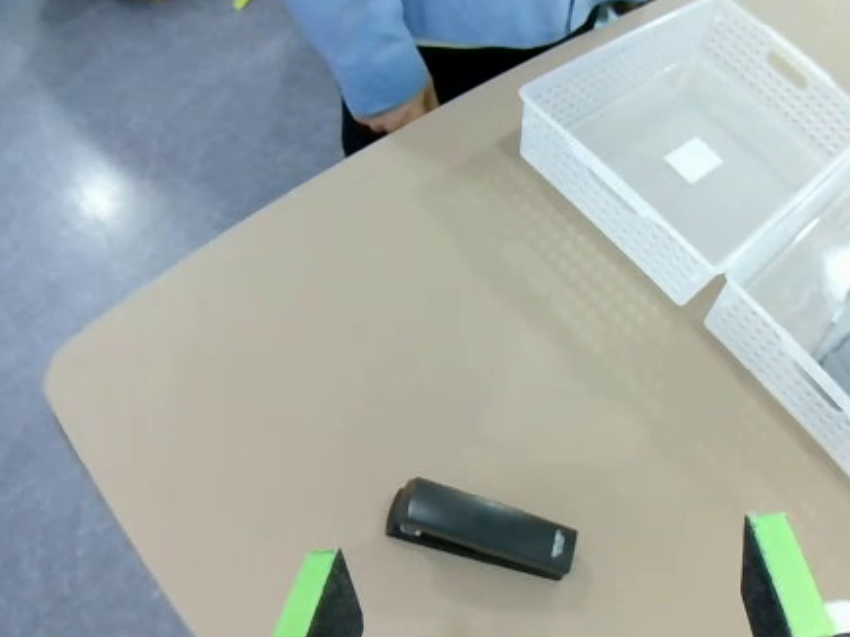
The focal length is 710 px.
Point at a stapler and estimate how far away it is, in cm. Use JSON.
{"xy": [483, 530], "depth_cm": 41.3}
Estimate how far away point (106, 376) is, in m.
0.466
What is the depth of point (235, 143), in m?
1.680
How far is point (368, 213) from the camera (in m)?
0.552
